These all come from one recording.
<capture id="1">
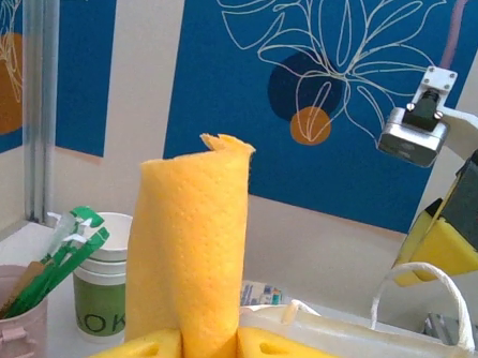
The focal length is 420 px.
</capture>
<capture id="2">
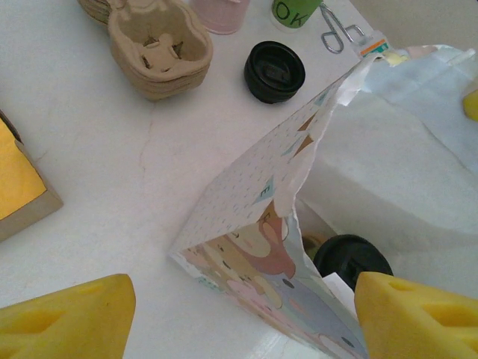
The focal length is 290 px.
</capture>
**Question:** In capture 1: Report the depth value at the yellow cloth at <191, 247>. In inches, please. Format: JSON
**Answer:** {"result_in": 3.3}

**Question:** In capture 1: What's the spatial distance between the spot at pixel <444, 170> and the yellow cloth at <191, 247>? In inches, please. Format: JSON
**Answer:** {"result_in": 25.5}

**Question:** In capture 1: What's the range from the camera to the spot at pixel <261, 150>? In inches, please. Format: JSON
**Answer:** {"result_in": 27.1}

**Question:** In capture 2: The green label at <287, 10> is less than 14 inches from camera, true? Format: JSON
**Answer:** {"result": false}

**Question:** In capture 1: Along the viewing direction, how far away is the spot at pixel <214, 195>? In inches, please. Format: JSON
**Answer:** {"result_in": 3.3}

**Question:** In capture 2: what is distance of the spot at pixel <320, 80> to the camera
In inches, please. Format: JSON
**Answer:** {"result_in": 20.0}

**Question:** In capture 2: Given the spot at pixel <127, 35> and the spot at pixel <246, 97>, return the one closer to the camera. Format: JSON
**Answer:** {"result": "spot at pixel <127, 35>"}

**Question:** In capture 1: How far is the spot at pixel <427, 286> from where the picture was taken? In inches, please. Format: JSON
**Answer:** {"result_in": 28.0}

